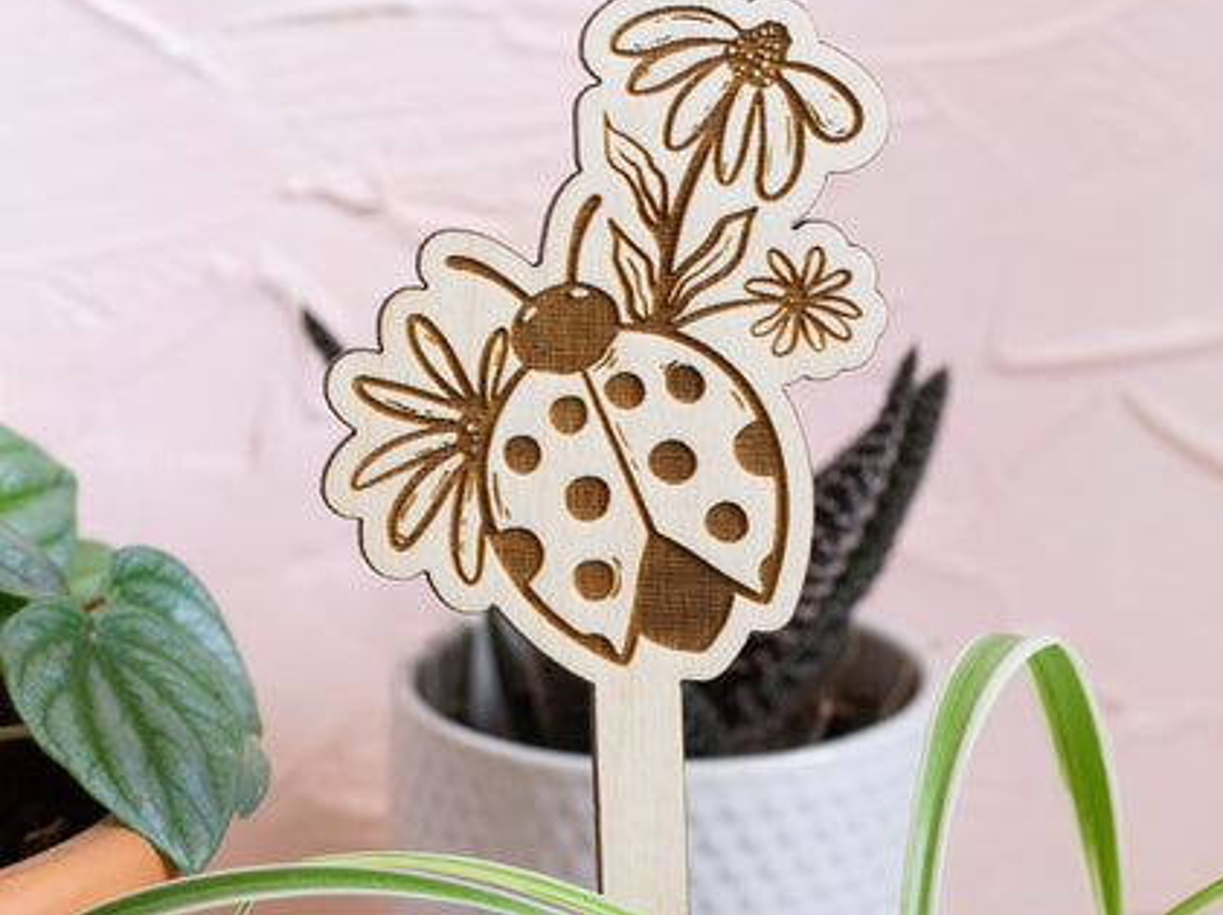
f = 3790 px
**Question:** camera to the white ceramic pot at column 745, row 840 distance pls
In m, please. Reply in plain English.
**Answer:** The depth of the white ceramic pot at column 745, row 840 is 0.629 m.

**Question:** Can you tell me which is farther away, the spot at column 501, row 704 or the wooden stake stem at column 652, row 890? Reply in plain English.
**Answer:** Between the spot at column 501, row 704 and the wooden stake stem at column 652, row 890, the one lying at greater depth is the spot at column 501, row 704.

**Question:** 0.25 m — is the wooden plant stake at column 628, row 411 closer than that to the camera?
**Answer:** No

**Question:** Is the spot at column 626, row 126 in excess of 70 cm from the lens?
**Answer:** No

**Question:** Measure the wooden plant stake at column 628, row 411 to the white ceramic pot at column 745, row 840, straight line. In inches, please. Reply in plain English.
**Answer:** The vector from the wooden plant stake at column 628, row 411 to the white ceramic pot at column 745, row 840 has a length of 7.5 in.

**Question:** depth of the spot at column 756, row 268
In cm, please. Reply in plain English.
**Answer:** In this image, the depth of the spot at column 756, row 268 is roughly 44.4 cm.

